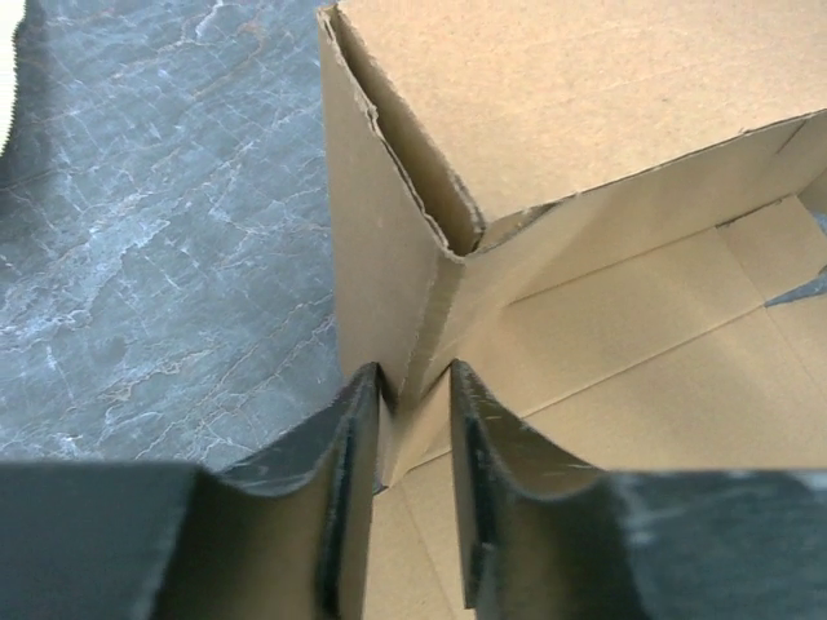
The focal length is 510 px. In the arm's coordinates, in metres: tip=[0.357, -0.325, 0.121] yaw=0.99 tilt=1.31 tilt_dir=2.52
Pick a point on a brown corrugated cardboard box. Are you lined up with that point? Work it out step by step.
Brown corrugated cardboard box: pixel (573, 184)
Spot straight below the gripper: (413, 377)
Error right in the image: about 0.014 m
Error up in the image: about 0.007 m
Image right, in the arm's axes = (cos(yaw), sin(yaw)) = (cos(0.99), sin(0.99)) = (0.549, 0.836)
Image up, in the arm's axes = (-sin(yaw), cos(yaw)) = (-0.836, 0.549)
Move = error right * image right + error up * image up = 0.014 * (0.549, 0.836) + 0.007 * (-0.836, 0.549) = (0.002, 0.016) m
Target = tip + move = (0.357, -0.325) + (0.002, 0.016) = (0.359, -0.309) m
Distance to move = sqrt(0.002^2 + 0.016^2) = 0.016 m
Lined up (within 0.02 m)? 0.016 < 0.02, so yes
